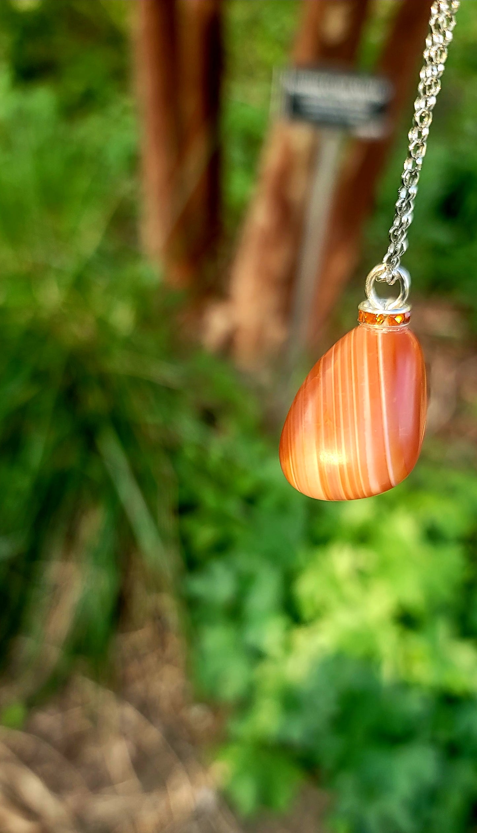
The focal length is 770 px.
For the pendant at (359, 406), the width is 0.018 metres.
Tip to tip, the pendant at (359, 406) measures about 0.034 metres.
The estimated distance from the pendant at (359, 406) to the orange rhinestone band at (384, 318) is 0.013 metres.
